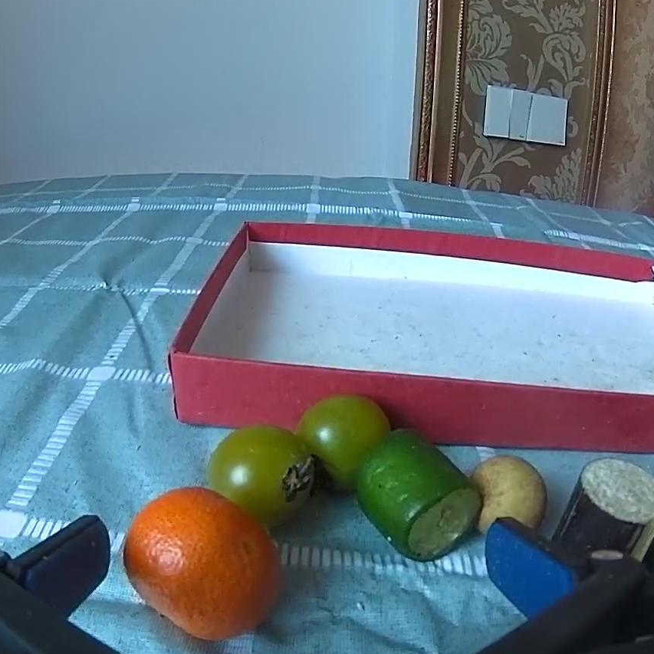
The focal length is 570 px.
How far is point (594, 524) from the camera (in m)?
0.154
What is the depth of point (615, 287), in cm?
36.8
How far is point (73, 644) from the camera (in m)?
0.068
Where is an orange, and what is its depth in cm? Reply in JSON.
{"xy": [202, 562], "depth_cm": 13.1}
